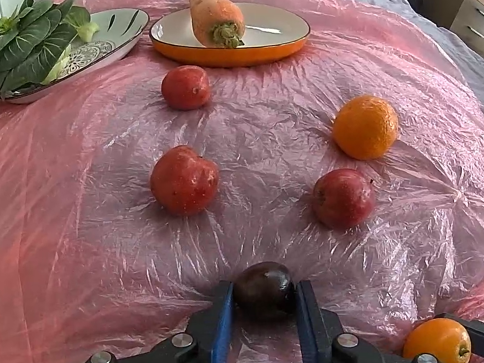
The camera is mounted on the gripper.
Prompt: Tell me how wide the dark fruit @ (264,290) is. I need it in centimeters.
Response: Around 2.5 centimeters across.

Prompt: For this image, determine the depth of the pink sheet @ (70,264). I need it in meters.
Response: About 0.100 meters from the camera.

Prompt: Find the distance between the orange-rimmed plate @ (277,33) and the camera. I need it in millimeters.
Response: About 240 millimeters.

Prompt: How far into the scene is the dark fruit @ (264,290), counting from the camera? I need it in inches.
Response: 4.2 inches, roughly.

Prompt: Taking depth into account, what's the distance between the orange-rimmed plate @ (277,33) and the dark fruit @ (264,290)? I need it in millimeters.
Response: Approximately 262 millimeters.

